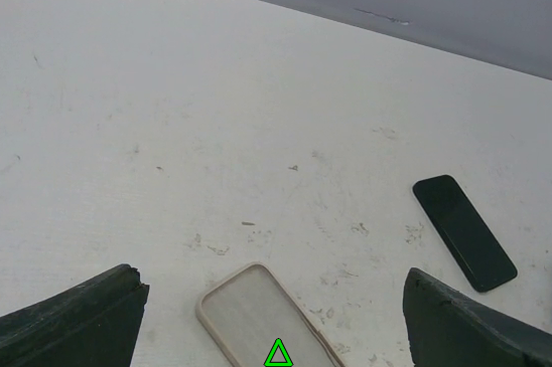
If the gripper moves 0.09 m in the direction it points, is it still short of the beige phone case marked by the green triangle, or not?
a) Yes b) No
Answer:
b
